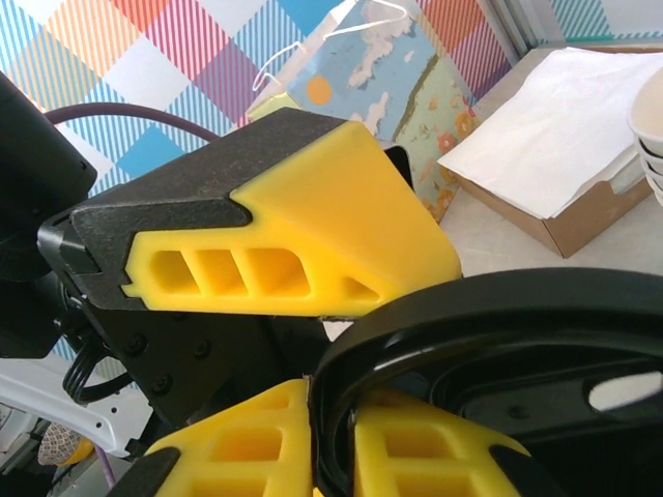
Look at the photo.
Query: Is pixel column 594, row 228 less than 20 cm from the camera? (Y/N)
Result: N
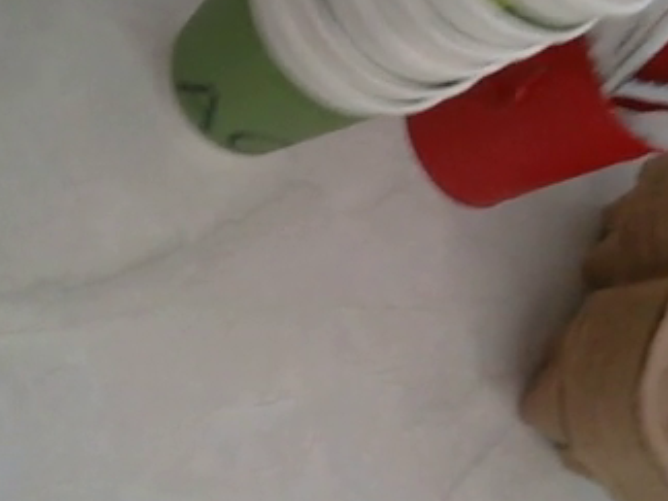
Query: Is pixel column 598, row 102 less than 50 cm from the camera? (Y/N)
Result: Y
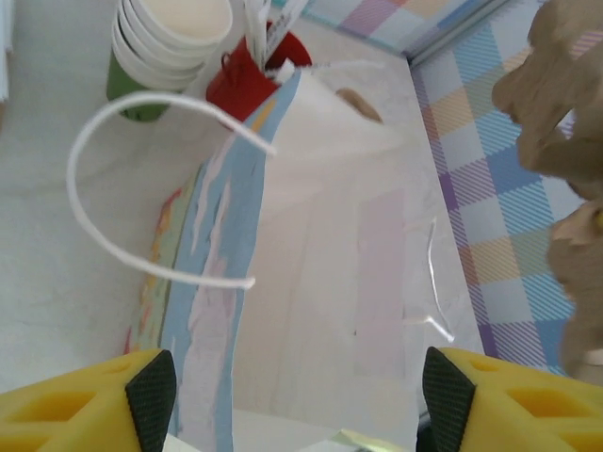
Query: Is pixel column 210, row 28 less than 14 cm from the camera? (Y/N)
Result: N
